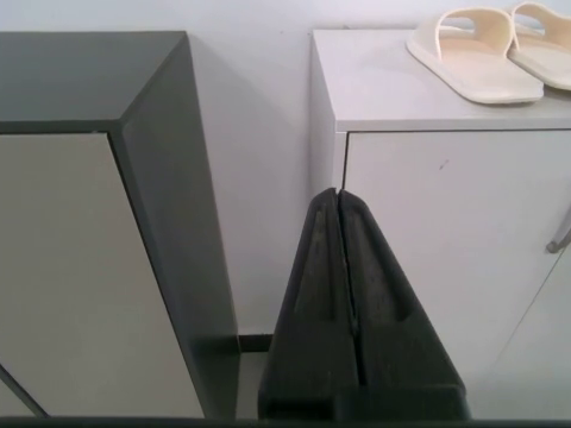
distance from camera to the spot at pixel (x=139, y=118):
0.325m
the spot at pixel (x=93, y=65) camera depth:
0.385m
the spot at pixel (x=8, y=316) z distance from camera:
0.414m
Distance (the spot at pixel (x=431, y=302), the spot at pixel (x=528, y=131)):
0.201m
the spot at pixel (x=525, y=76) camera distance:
0.310m
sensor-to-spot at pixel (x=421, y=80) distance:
0.338m
